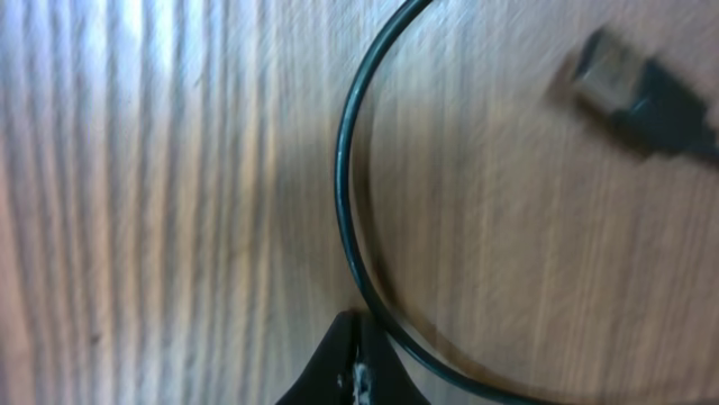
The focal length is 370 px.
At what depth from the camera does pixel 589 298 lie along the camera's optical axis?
0.320 ft

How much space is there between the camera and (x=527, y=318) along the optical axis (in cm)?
10.0

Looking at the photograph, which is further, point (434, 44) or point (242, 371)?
point (242, 371)

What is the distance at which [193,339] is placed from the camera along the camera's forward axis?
10.6 cm

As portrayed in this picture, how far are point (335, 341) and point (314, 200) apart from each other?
3.6cm

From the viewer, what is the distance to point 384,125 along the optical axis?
3.53 inches

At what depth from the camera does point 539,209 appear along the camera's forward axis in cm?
9.3

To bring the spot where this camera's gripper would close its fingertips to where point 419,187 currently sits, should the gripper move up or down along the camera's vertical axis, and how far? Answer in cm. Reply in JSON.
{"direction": "up", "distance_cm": 3.8}

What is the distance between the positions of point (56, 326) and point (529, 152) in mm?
142

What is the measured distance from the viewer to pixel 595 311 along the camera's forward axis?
0.098 m

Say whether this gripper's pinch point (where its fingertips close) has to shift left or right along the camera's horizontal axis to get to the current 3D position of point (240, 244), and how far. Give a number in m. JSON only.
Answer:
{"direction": "left", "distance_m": 0.031}

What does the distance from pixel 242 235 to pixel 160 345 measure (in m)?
0.044

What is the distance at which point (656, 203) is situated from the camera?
0.091 meters

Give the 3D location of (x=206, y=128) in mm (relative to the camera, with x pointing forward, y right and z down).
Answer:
(92, -39, -19)

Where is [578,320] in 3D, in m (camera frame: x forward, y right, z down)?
(0.099, 0.060, 0.032)

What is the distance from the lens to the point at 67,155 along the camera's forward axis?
0.095 metres

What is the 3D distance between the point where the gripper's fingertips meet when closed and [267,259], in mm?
31

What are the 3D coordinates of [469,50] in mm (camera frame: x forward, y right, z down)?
(85, 25, -36)

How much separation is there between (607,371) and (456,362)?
4.3 centimetres

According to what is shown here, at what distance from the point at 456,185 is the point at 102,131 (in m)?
0.092

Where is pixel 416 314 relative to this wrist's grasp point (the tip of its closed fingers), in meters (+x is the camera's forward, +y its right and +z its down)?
(0.005, 0.016, -0.003)

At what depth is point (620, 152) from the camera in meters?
0.088

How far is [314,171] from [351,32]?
3.4cm
